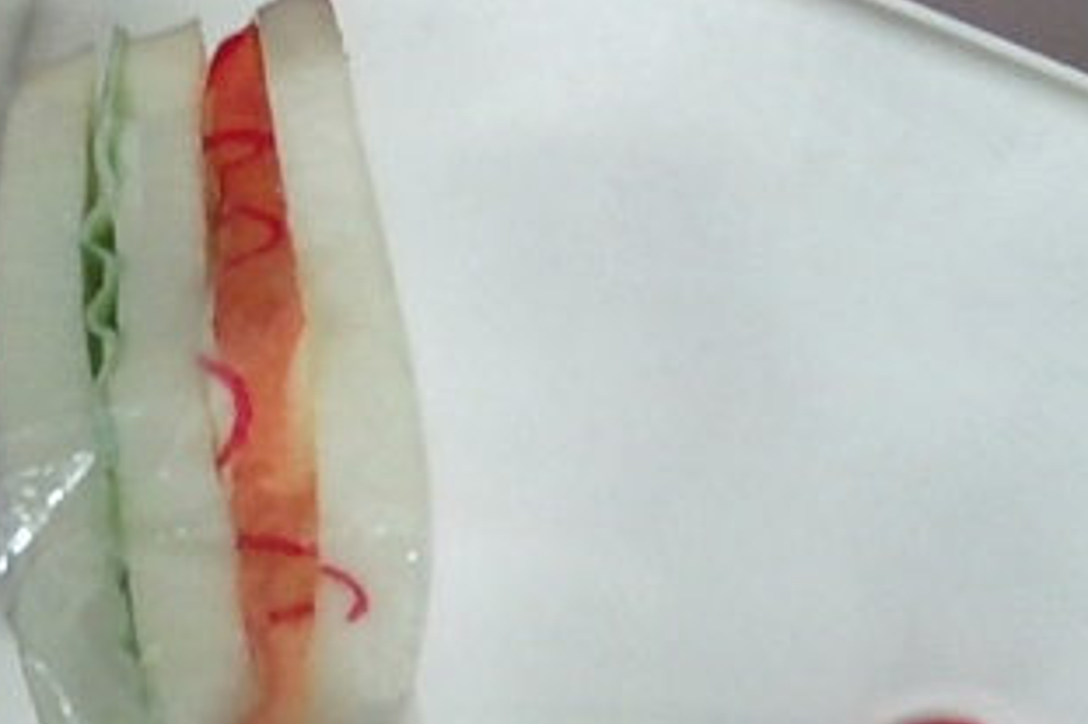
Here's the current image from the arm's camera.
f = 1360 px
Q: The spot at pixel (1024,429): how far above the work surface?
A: 0mm
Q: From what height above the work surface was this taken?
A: 305mm
